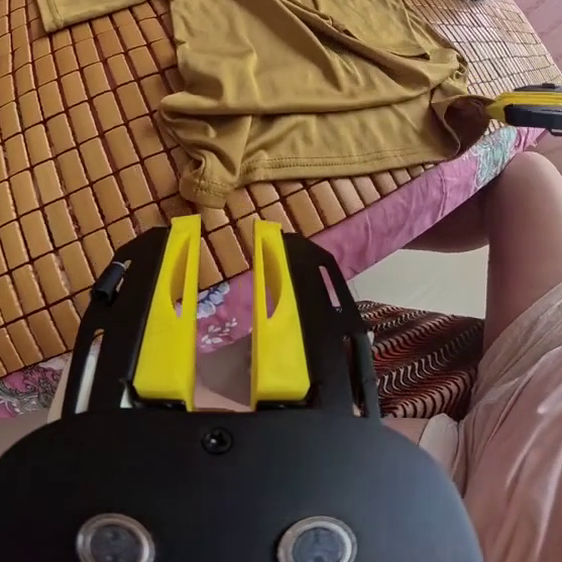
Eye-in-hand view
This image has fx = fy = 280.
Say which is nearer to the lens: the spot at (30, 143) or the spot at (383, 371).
The spot at (30, 143) is the nearer one.
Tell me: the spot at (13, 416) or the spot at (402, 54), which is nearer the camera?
The spot at (13, 416), I think.
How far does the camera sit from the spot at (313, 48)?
Around 233 millimetres.
